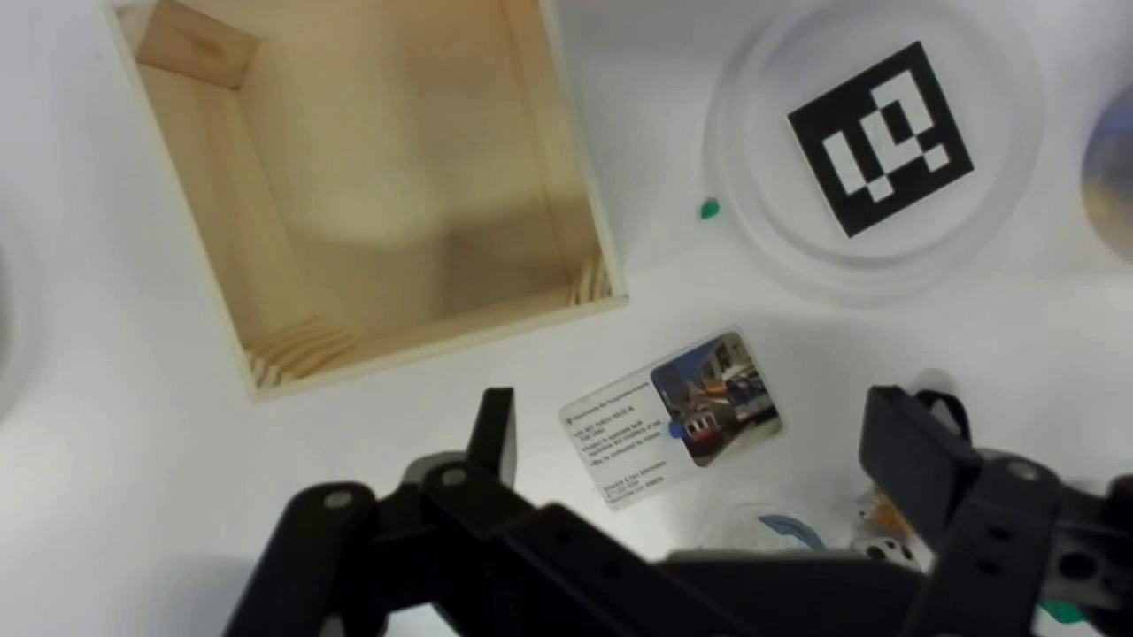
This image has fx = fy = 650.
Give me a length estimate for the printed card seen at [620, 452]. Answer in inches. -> I'd say 3.3 inches.
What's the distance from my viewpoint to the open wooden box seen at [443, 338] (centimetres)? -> It's roughly 21.1 centimetres from the lens.
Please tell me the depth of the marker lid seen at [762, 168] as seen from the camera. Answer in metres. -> 0.255 metres.
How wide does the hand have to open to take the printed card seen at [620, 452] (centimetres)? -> Best guess: 5.1 centimetres.
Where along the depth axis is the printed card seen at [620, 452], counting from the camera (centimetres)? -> Somewhere near 28.1 centimetres.
